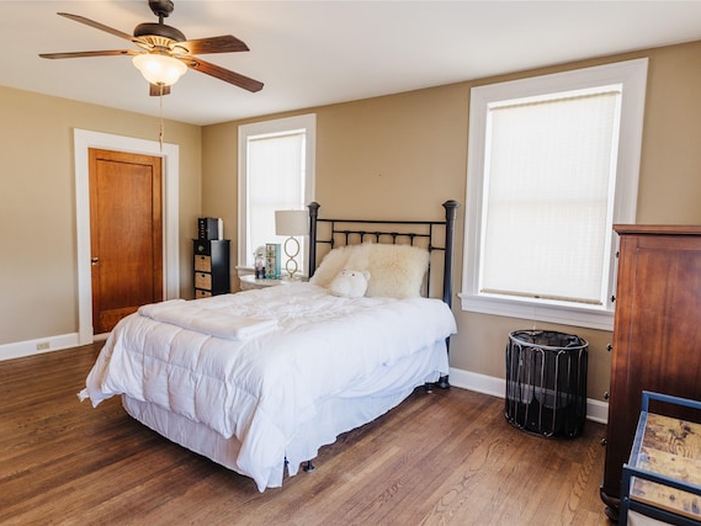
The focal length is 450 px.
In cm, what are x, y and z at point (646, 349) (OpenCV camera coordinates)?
(128, 37, 199)

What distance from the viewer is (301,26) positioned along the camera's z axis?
2584 mm

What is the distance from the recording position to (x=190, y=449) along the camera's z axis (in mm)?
2432

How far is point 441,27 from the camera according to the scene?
258 cm

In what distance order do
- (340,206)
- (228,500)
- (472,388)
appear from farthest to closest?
(340,206)
(472,388)
(228,500)

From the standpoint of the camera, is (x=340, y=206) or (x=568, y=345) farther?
(x=340, y=206)

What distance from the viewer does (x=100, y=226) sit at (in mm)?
4681

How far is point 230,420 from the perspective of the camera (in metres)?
2.06

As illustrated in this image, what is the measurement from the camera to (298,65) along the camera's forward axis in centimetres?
324

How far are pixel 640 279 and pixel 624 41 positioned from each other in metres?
1.61

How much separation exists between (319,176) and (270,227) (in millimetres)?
896

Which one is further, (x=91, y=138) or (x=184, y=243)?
(x=184, y=243)

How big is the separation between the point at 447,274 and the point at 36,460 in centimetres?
291

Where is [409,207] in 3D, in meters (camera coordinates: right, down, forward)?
(0.50, -0.47, 3.85)

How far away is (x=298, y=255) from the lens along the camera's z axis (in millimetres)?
4705

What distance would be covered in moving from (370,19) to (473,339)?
2399 mm

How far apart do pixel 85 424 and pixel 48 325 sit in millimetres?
1964

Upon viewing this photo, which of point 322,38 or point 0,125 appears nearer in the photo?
point 322,38

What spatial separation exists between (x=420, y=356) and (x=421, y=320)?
0.96 feet

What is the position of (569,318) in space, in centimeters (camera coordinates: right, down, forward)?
(151, 38, 316)

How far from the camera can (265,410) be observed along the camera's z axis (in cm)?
196

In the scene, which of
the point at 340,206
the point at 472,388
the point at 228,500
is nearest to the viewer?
the point at 228,500

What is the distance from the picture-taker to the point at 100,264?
472cm
